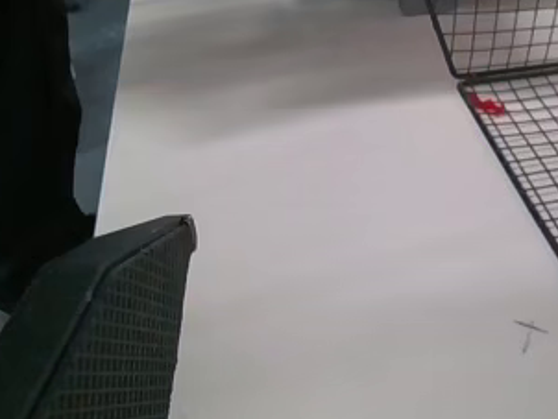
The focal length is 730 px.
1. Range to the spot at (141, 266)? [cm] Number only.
8
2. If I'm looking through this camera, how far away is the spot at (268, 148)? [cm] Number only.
41
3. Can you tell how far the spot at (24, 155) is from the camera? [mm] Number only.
921
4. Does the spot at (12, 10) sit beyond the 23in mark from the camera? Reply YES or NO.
YES
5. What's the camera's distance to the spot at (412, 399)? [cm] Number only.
27
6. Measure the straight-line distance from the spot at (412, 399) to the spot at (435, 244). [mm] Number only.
88
